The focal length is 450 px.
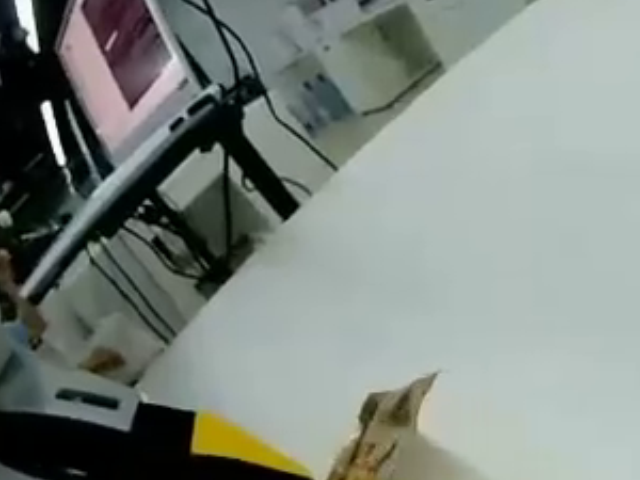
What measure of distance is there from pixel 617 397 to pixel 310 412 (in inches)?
5.03

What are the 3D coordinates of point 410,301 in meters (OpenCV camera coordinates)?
(0.042, 0.029, 0.207)

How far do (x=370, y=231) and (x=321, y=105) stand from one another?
13.337 ft

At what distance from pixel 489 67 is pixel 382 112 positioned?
3.126m

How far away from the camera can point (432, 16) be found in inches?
93.84

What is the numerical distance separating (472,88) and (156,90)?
12.83 inches

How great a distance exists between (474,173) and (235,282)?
0.209 m

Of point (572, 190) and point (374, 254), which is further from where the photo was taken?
point (374, 254)

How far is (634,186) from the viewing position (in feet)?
0.546

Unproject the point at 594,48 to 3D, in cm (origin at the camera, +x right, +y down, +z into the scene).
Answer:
(22.9, -17.5, 31.4)

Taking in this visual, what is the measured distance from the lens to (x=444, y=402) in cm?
14.8

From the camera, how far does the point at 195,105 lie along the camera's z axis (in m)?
0.396

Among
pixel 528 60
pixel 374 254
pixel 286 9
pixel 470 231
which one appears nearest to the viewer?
pixel 470 231

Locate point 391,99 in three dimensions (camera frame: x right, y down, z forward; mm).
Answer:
(537, -1117, 3412)

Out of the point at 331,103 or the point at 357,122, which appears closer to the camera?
the point at 357,122

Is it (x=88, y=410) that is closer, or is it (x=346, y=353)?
(x=88, y=410)

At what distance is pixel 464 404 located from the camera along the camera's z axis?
5.56 inches

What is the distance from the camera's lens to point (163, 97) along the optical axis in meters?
0.452

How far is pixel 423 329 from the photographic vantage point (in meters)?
0.185

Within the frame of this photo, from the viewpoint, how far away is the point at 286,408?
201mm

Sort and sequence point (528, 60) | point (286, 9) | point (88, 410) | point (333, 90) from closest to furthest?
point (88, 410), point (528, 60), point (286, 9), point (333, 90)

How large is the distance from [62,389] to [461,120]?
331mm

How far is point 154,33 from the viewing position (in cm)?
40.2
